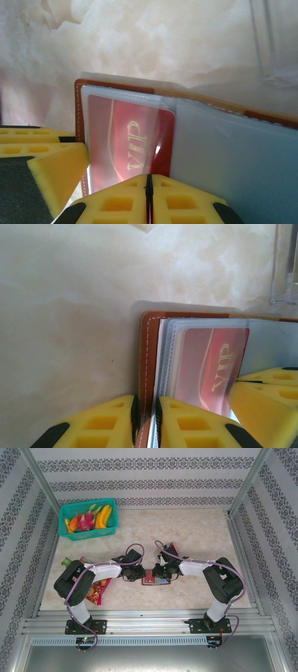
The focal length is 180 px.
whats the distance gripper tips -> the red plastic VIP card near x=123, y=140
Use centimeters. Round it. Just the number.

3

